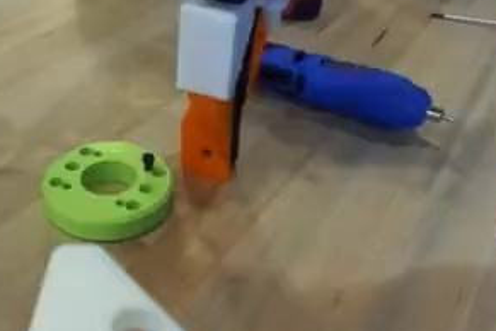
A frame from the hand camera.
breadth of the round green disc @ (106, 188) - 0.09 m
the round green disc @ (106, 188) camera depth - 0.44 m
